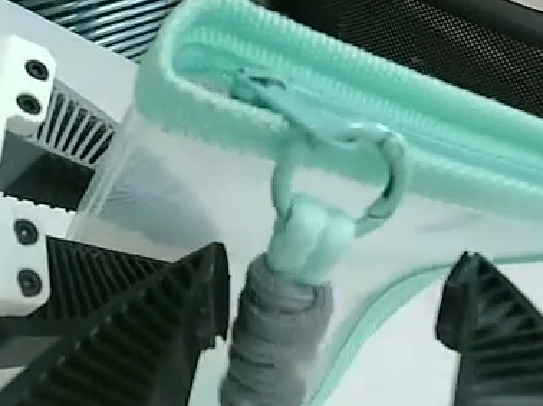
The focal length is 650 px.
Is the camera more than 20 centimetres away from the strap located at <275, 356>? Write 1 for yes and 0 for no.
0
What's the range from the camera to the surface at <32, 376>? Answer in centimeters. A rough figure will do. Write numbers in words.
Nine centimetres
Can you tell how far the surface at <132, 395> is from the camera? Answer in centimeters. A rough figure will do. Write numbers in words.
Ten centimetres
